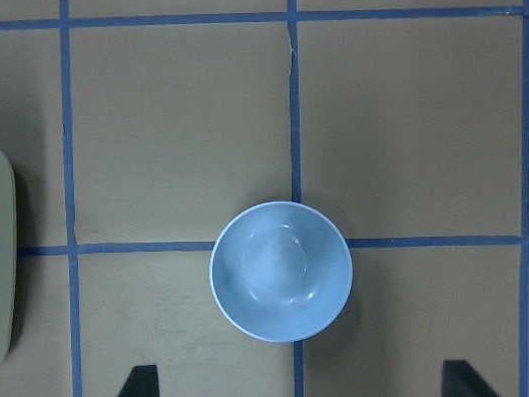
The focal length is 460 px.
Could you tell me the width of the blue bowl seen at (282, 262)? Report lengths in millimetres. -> 137
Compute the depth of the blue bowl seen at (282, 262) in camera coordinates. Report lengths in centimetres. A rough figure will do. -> 49
